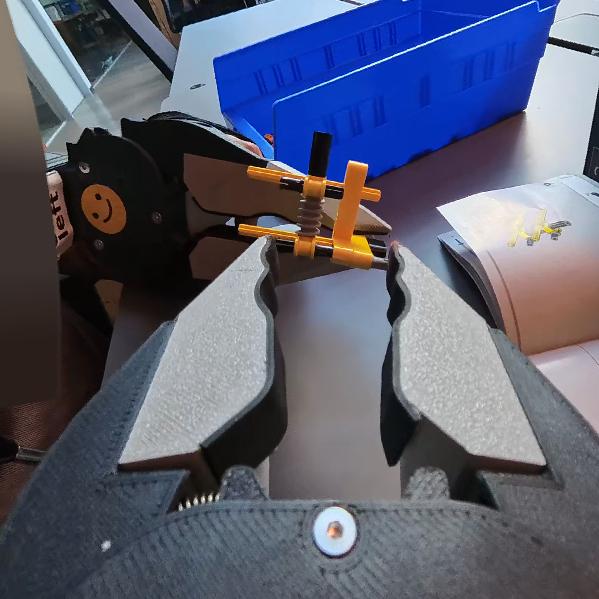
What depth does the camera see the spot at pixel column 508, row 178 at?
294mm.
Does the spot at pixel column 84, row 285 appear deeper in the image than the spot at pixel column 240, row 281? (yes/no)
Yes.
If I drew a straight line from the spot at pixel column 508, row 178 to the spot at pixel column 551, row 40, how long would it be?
375mm.
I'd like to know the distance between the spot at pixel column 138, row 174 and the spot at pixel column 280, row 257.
79mm.
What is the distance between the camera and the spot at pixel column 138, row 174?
180mm.
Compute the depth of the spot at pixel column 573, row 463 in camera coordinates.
60mm.
